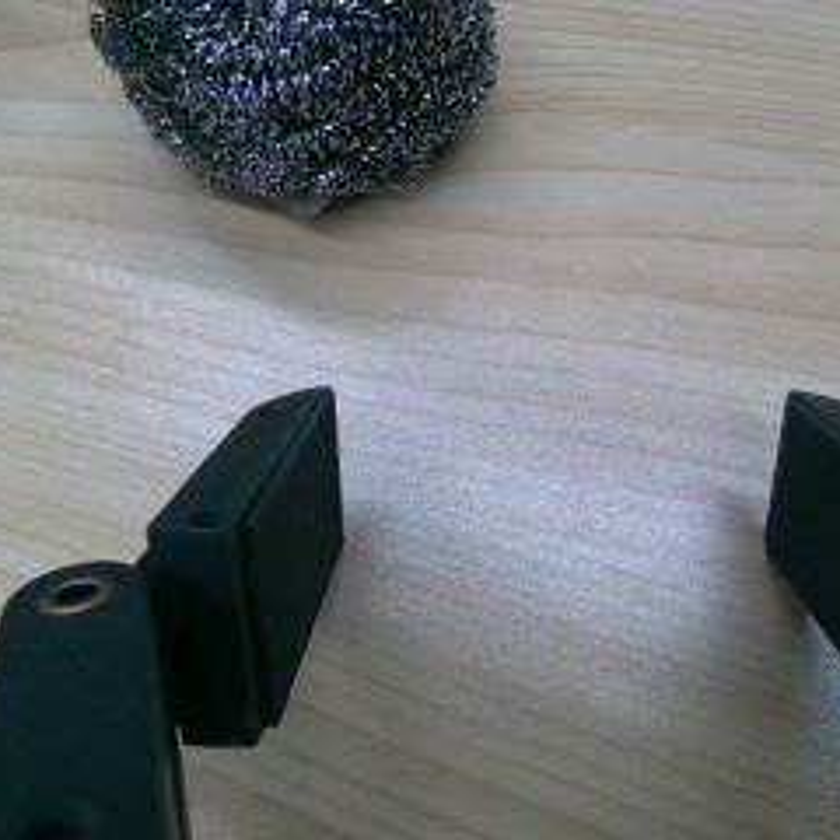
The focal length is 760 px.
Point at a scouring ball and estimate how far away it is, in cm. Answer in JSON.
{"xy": [309, 96], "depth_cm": 11.3}
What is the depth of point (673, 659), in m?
0.10
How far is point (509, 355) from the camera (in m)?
0.12
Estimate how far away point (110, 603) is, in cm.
6.0
